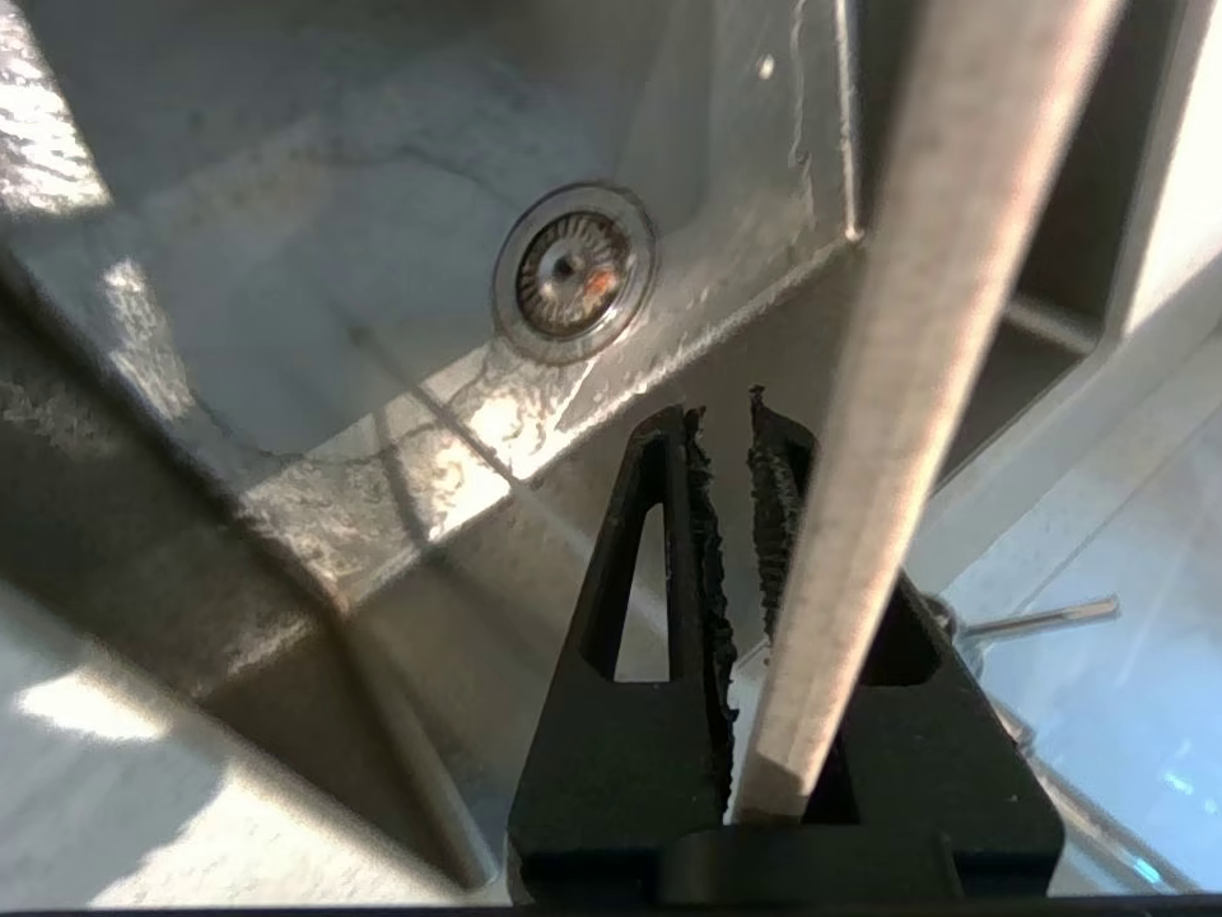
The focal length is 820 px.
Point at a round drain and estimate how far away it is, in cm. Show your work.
Pixel: (574, 259)
Edges: (532, 356), (615, 189)
Size in pixels = sqrt((615 - 532)^2 + (356 - 189)^2) = 186 px
True size: about 11.3 cm
Depth = focal length * true size / size in pixels = 820 * 11.3 / 186 = 49.8 cm
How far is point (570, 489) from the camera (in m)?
0.545
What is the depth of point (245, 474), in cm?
43.2
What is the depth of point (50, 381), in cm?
34.4
